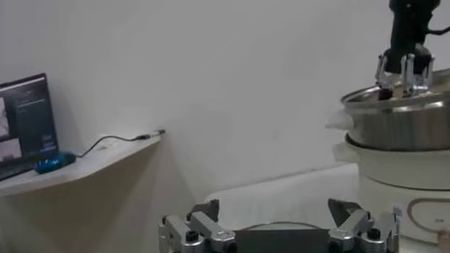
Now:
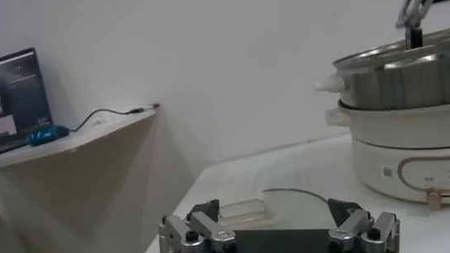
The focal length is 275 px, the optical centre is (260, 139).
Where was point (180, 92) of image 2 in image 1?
[186, 120]
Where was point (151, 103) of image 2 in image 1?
[156, 129]
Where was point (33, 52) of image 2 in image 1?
[44, 77]
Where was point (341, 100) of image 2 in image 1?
[348, 135]
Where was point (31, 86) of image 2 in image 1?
[39, 110]
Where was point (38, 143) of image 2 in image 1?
[45, 171]
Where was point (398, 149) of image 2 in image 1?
[408, 189]
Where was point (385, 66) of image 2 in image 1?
[393, 110]
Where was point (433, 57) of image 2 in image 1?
[441, 103]
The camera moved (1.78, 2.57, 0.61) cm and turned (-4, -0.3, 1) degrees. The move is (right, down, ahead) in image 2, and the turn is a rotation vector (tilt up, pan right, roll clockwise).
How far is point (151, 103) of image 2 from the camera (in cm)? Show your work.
In image 1: (156, 129)
Lens distortion: small
With the camera's turn undone = (156, 129) rotated by (4, 0.3, -1) degrees = (157, 112)
Shift in y = 112 - 103 = 9 px, too small to triangulate
Estimated depth ≈ 81.3 cm
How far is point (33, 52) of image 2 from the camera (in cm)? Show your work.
In image 1: (44, 77)
Lens distortion: small
With the camera's turn undone = (44, 77) rotated by (4, 0.3, -1) degrees = (41, 61)
Shift in y = 61 - 52 = 9 px, too small to triangulate
Estimated depth ≈ 78.7 cm
